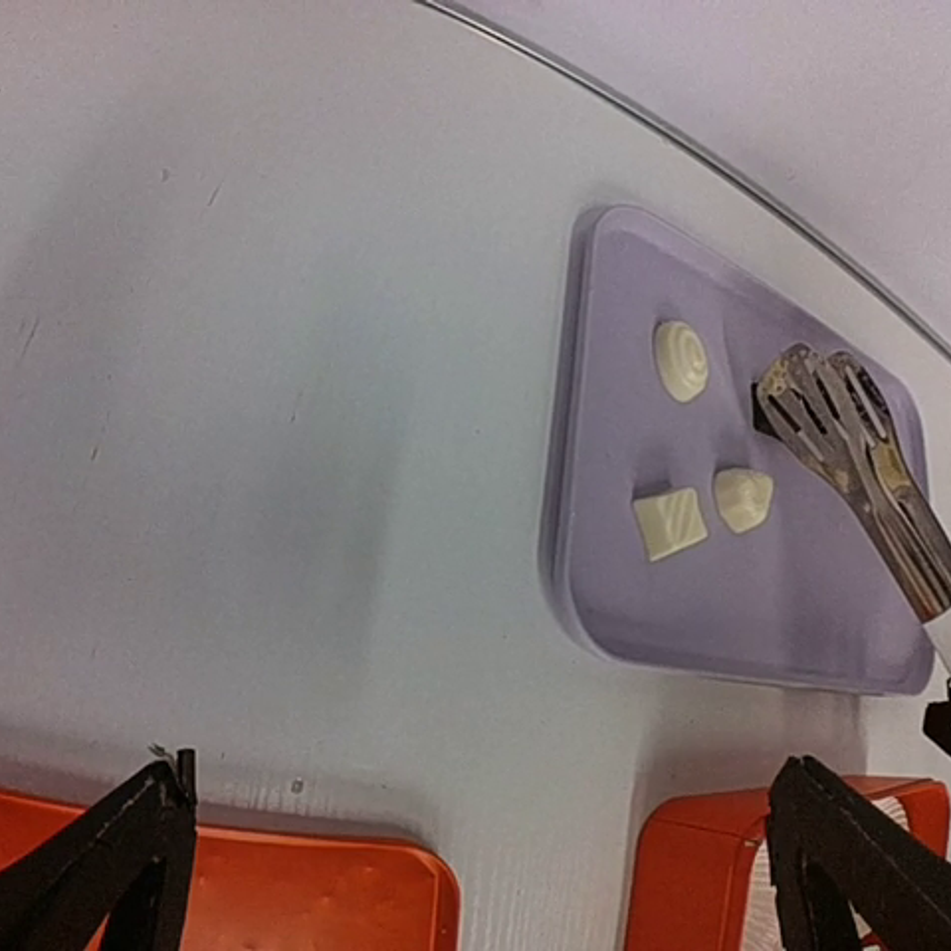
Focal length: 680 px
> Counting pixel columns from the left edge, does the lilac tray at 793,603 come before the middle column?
no
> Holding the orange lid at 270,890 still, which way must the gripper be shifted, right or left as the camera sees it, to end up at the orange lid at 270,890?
left
